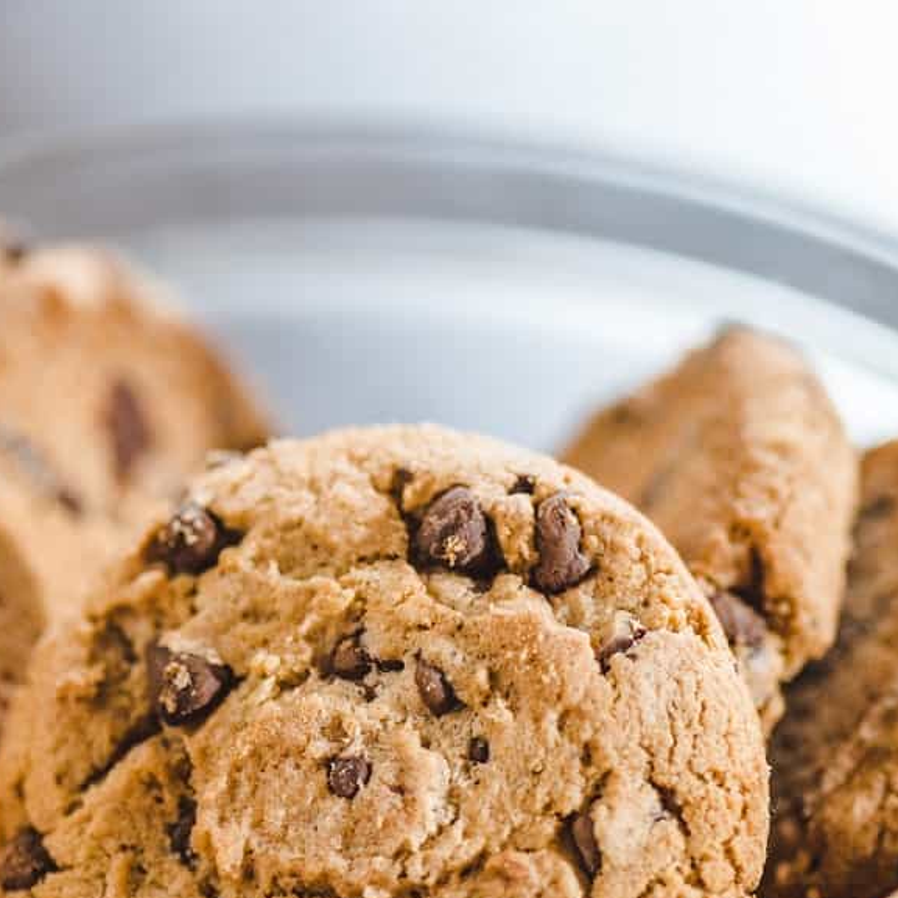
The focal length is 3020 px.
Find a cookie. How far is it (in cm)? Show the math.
Pixel: (399, 769)
Edges: (17, 702), (763, 836)
Apparent span = sqrt((763 - 17)^2 + (836 - 702)^2) = 758 px
Physical span: about 5.9 cm
Distance = focal length * physical span / apparent span = 3020 * 5.9 / 758 = 23.5 cm
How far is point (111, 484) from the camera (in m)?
0.297
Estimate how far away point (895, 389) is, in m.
0.306
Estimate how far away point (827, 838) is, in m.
0.246
